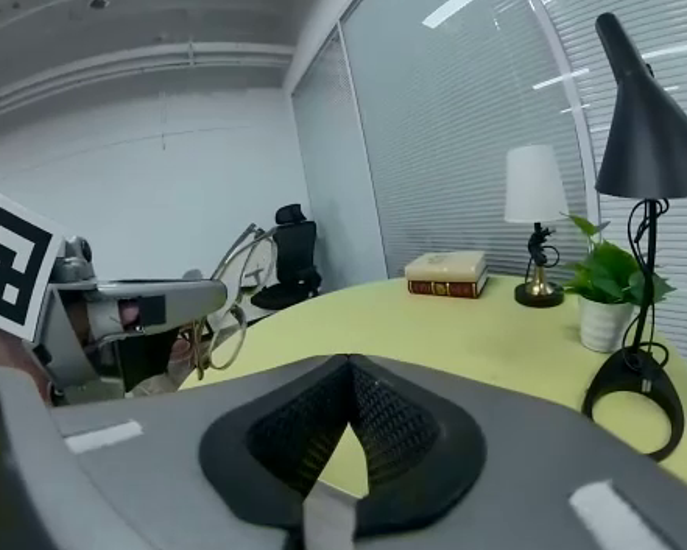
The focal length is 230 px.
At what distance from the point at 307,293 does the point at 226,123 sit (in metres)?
1.891

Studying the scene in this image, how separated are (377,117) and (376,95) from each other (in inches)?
5.08

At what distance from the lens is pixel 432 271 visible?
675mm

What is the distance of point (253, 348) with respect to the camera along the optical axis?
0.592 metres

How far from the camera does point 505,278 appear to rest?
686 mm

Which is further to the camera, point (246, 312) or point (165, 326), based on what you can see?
point (246, 312)

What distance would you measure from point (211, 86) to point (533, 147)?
9.396 feet

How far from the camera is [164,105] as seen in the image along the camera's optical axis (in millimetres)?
1658

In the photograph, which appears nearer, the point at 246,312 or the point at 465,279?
the point at 465,279

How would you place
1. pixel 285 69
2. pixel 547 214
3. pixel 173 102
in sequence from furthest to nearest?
pixel 285 69, pixel 173 102, pixel 547 214

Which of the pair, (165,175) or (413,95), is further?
(165,175)

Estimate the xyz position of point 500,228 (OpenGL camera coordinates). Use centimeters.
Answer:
(59.3, 15.9, -77.2)

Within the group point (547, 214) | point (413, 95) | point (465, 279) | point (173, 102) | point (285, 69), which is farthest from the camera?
point (285, 69)

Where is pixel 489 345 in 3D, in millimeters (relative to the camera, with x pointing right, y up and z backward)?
(282, -145, -416)

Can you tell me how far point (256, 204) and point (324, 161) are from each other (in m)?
0.856

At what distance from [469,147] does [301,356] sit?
3.025ft

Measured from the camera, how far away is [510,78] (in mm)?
516

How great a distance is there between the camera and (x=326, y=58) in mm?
1332

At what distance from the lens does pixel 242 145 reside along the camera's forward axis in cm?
204.9

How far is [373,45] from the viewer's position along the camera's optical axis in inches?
36.90

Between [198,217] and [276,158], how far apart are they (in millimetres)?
983

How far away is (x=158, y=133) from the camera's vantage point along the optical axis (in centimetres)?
170.3

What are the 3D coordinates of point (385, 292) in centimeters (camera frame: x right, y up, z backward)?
(14.6, -6.2, -82.1)
